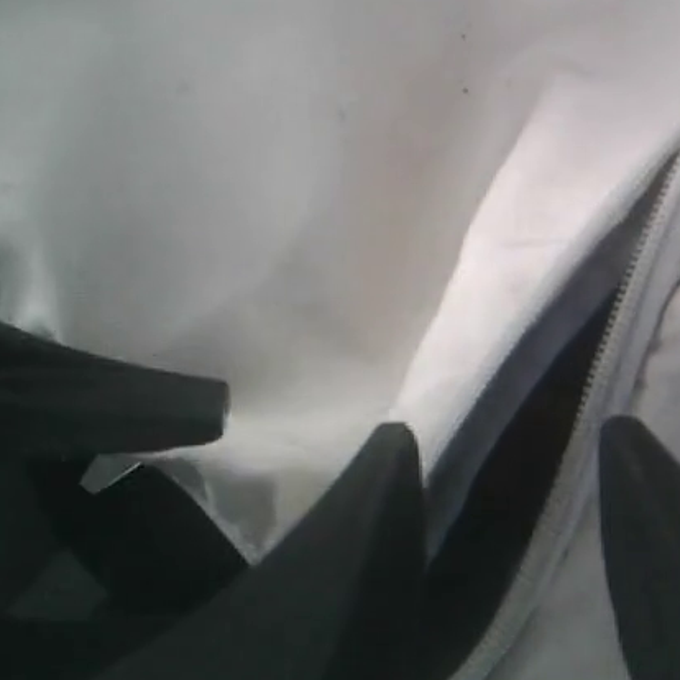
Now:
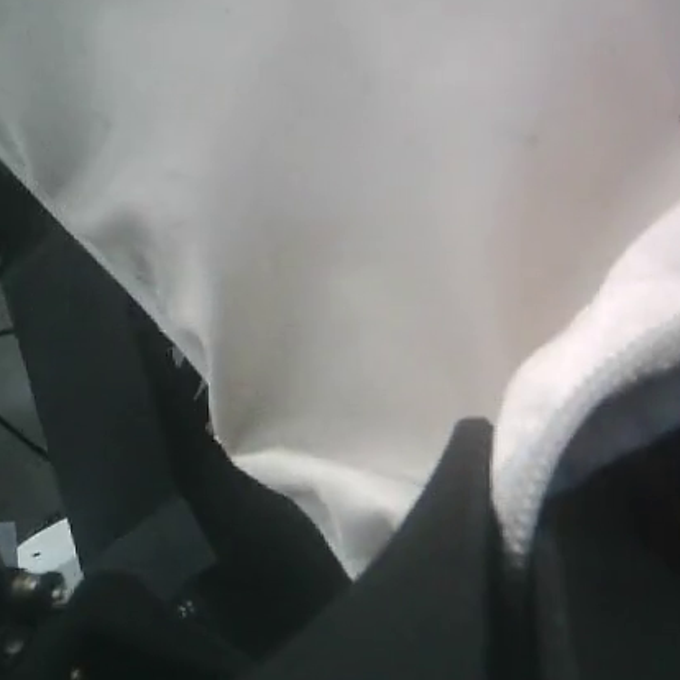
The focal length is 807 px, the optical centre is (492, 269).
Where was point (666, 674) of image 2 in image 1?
on the gripper
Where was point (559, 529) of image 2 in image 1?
on the gripper
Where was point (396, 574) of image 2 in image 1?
on the gripper
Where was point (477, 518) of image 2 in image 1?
on the gripper
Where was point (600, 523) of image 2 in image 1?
on the gripper
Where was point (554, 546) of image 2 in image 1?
on the gripper
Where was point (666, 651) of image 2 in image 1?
on the gripper
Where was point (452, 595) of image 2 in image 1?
on the gripper
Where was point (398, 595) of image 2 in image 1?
on the gripper
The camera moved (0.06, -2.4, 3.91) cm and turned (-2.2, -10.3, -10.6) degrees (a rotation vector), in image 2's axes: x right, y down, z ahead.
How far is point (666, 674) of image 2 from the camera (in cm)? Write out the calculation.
In image 1: it moves with the camera, so can't triangulate
Depth ≈ 6.0 cm
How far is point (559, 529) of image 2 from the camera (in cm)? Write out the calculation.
In image 1: it moves with the camera, so can't triangulate
Depth ≈ 8.6 cm
